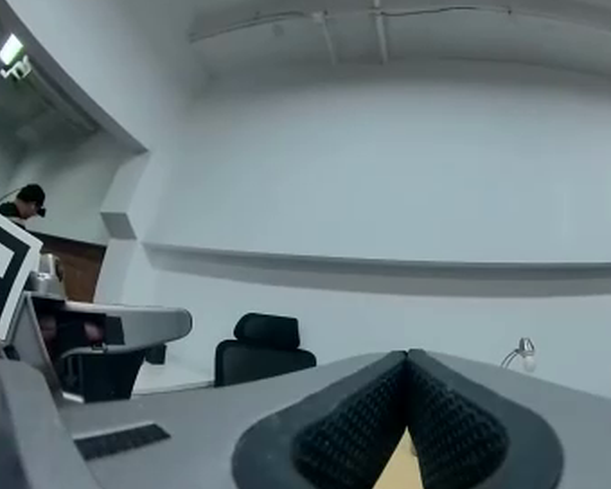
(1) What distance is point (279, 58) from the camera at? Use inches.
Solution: ~84.8in.
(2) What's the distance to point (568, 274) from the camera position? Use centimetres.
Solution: ~103.5cm.
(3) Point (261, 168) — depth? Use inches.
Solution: ~73.2in.
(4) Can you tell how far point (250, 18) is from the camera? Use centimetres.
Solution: ~190.7cm.
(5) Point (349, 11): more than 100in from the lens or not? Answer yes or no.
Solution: No.
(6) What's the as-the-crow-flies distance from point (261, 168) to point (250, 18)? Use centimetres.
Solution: ~131.6cm.
